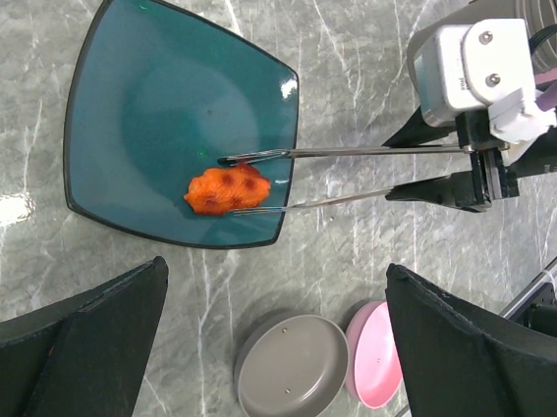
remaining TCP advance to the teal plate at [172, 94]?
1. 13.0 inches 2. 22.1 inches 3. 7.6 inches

3

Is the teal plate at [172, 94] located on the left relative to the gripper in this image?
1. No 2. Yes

2

